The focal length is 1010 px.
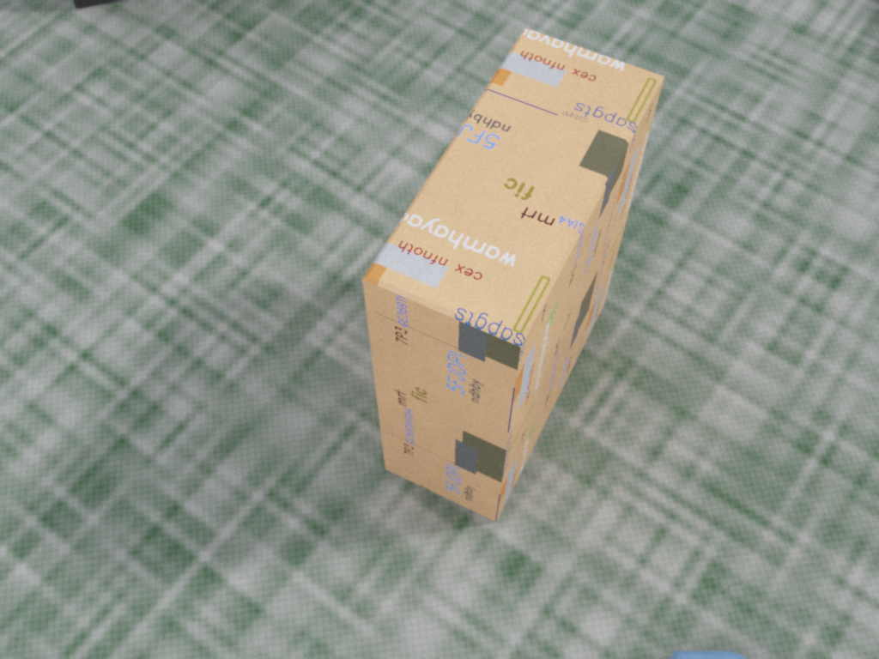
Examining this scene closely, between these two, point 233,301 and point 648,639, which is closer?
point 648,639

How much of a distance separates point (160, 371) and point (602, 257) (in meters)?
0.121

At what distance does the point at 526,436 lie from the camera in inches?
9.23

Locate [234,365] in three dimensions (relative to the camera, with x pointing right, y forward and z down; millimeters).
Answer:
(-55, 271, 10)

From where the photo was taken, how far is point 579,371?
270 millimetres

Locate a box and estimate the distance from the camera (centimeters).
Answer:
(505, 267), 18.1 centimeters

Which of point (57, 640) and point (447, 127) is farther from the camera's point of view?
point (447, 127)

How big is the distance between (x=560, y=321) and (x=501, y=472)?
37mm

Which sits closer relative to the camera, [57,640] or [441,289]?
[441,289]

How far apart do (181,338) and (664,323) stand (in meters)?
0.132

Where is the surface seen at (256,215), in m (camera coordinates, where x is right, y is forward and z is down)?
(-0.054, 0.296, -0.033)

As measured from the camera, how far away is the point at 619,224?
0.236 m

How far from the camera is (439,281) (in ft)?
0.587

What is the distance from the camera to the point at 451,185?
190mm

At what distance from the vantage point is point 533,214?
186 mm

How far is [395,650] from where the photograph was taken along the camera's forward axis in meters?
0.233

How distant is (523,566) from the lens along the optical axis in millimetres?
243
